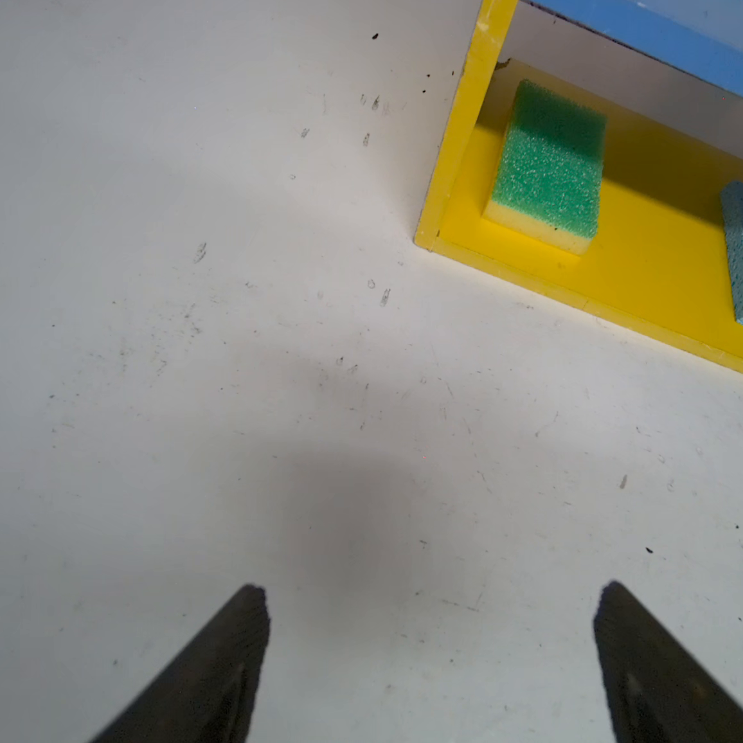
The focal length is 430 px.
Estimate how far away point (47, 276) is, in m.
0.205
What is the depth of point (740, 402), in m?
0.271
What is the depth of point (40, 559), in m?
0.161
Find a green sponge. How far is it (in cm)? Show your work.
Position in the image: (549, 178)
Endpoints: (502, 153), (600, 180)
Apparent span = √((600 - 502)² + (180 - 153)²) = 102 px
Physical span ≈ 6.6 cm
Distance = focal length · physical span / apparent span = 430 · 6.6 / 102 = 27.8 cm
